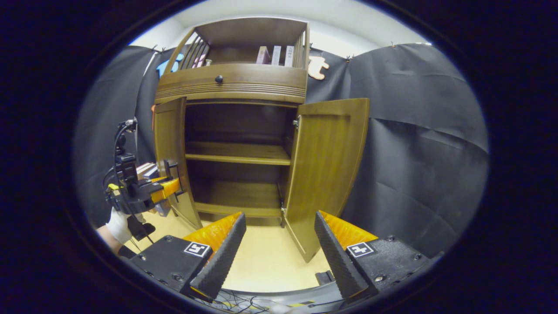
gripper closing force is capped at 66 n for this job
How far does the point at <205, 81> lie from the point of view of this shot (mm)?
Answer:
347 mm.
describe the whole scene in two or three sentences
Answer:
a brown wooden cabinet stands open on a pale floor, with bare shelves inside and a few small items in the open space at the top. dark sheets hang on both sides, and a gloved hand is by another black and orange device on the left. the gripper's own black and orange jaws stick up at the bottom of the view.
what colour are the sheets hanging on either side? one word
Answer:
black
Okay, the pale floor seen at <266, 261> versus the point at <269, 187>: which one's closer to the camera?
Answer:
The pale floor seen at <266, 261>.
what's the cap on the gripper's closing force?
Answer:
66 n
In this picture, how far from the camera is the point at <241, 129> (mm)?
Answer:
785 mm.
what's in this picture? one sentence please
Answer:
a wide-angle view from a gripper facing a wooden cabinet with its doors open and empty shelves inside.
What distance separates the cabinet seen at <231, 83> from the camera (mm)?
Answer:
364 mm.
